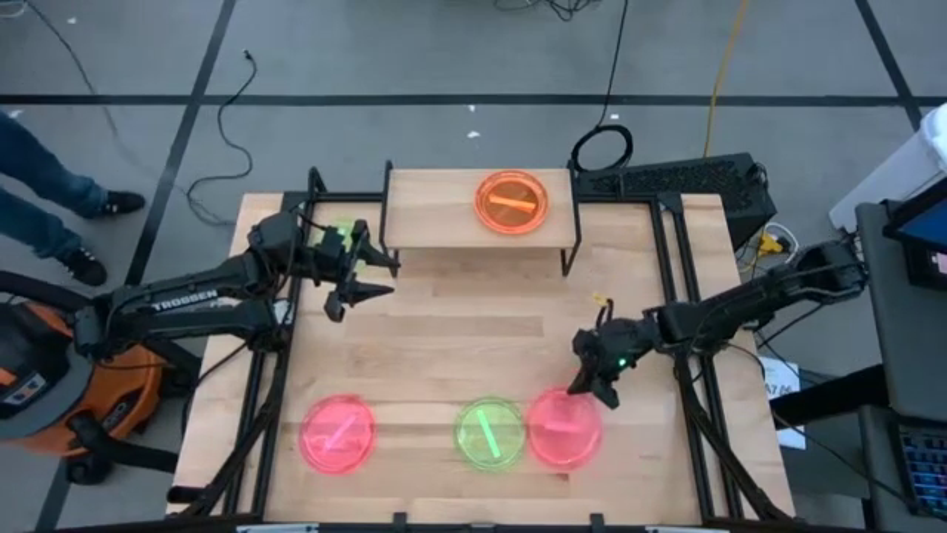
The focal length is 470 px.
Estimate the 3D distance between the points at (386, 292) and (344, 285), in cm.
7.1
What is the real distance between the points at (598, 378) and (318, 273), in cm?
51.8
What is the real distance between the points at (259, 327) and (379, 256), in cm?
29.9
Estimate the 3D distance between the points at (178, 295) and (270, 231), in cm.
17.9
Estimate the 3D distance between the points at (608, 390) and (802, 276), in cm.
35.8
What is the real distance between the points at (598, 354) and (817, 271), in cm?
36.2
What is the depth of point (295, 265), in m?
0.793
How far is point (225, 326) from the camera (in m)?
0.876
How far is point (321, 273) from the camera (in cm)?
77.9
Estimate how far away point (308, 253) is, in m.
0.794
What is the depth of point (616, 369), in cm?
86.6
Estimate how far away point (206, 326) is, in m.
0.850
